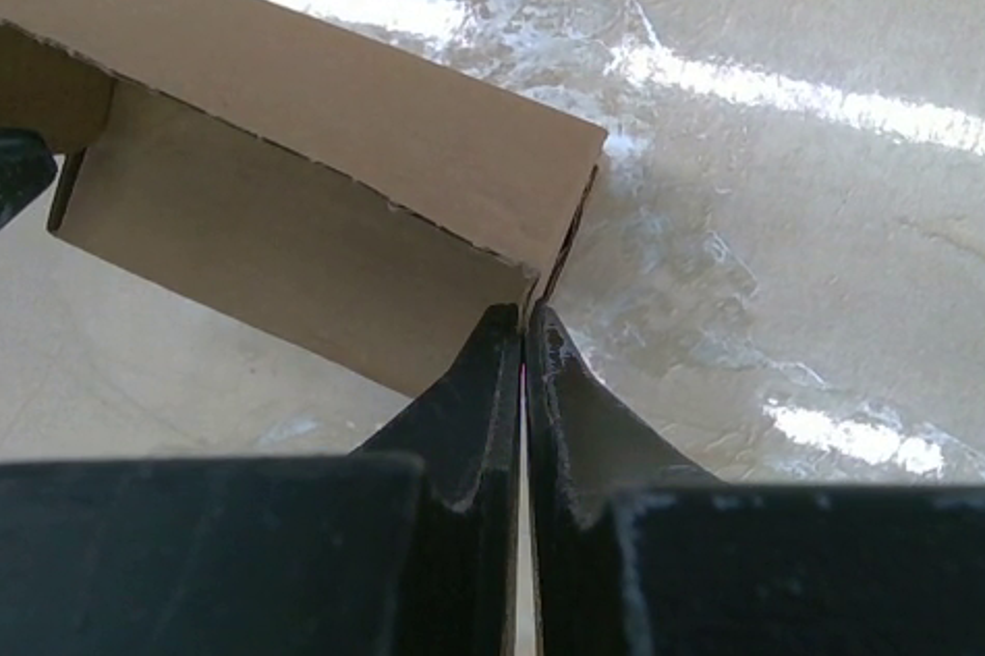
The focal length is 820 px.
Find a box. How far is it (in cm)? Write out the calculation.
Location: (198, 183)
Edges: (160, 282), (267, 3)
Size in the image = √((267 - 160)² + (282 - 3)²) = 299 px
Real size ≈ 6.5 cm
Depth = focal length · real size / size in the image = 820 · 6.5 / 299 = 17.8 cm
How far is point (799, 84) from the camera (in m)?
0.26
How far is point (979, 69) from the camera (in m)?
0.25
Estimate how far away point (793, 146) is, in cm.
25.8
